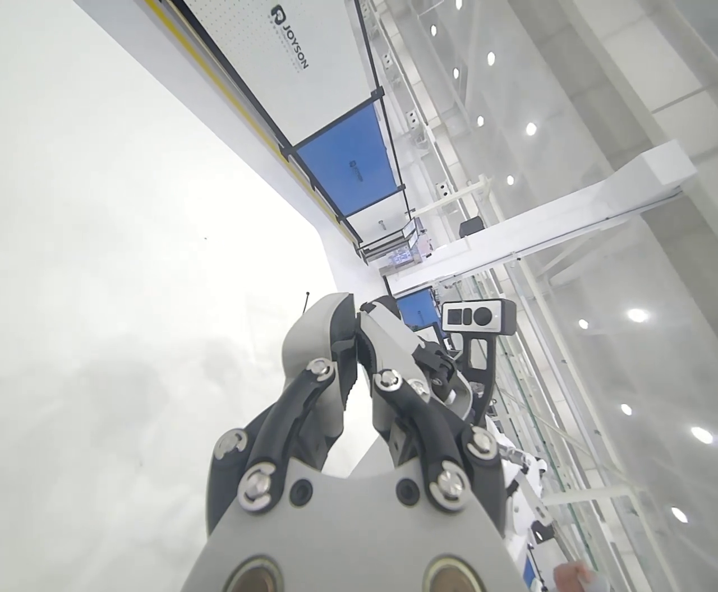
farther target (pixel (86, 394), pixel (478, 50)): Pixel (478, 50)
pixel (488, 81) depth value: 11.2 feet
pixel (519, 105) observed depth: 10.0 feet
